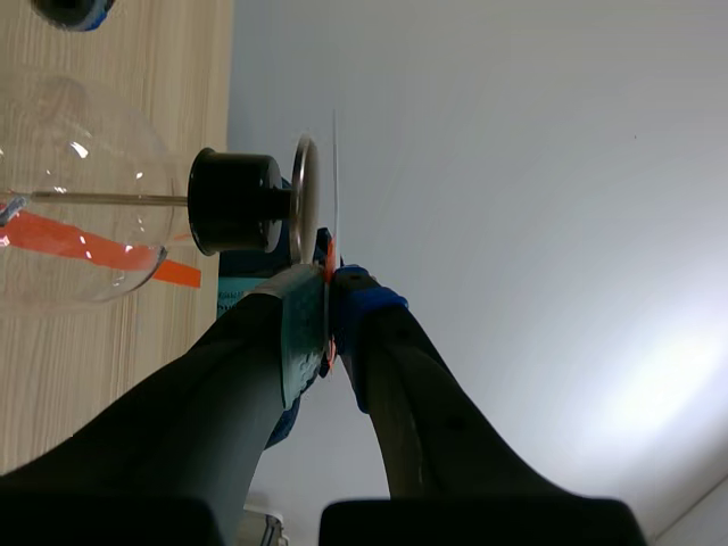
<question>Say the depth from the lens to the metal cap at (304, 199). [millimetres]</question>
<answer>About 151 millimetres.</answer>
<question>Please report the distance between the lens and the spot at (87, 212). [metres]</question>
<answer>About 0.281 metres.</answer>
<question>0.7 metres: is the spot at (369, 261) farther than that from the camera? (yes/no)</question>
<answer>Yes.</answer>
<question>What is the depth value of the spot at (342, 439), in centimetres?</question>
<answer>About 166.8 centimetres.</answer>
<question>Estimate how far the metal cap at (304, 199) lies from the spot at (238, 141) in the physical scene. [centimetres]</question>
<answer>About 87.5 centimetres.</answer>
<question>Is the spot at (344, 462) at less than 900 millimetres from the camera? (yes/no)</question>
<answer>No.</answer>
